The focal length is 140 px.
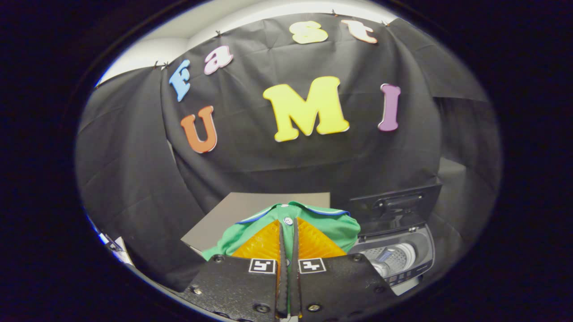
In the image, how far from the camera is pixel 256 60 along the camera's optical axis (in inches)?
20.77

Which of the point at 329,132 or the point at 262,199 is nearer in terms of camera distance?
the point at 262,199

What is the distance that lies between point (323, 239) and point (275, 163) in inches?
26.66

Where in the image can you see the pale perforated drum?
(394, 257)

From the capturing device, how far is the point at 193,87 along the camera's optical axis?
0.615m

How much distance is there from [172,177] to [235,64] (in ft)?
3.037

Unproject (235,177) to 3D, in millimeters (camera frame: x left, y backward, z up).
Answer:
(337, -831, -105)

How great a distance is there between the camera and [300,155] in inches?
28.66

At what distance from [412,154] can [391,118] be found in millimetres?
297

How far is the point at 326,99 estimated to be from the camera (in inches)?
23.07

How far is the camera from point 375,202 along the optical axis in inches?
14.58

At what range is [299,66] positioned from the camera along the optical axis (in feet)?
1.733

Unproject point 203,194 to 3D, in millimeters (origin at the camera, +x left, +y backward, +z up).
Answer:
(660, -924, -274)

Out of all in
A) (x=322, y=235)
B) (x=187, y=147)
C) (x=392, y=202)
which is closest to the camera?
(x=322, y=235)

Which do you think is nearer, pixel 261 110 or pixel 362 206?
pixel 362 206

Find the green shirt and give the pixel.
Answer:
(322, 221)

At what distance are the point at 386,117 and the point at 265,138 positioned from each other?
0.643m

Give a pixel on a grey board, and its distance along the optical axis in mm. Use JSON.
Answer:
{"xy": [233, 214], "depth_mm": 365}

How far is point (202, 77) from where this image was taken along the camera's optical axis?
584mm

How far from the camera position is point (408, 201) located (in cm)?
31.9
